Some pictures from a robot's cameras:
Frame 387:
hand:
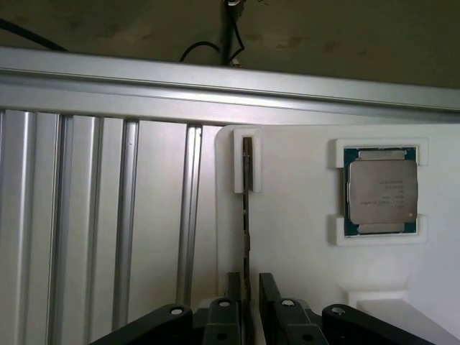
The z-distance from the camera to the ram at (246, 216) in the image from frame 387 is 16 cm.
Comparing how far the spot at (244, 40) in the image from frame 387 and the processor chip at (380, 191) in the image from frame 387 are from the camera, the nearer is the processor chip at (380, 191) in the image from frame 387.
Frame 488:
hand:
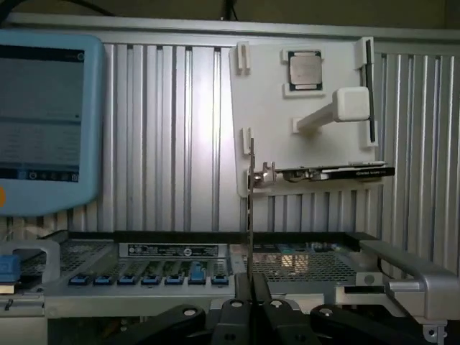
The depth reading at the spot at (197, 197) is 39 cm.
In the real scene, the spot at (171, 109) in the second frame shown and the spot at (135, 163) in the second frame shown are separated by 9 cm, point to point.
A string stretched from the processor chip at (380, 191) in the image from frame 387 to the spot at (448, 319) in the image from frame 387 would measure 10 cm.
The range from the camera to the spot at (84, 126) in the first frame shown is 18 cm.
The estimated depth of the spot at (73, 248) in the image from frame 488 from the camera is 34 cm.
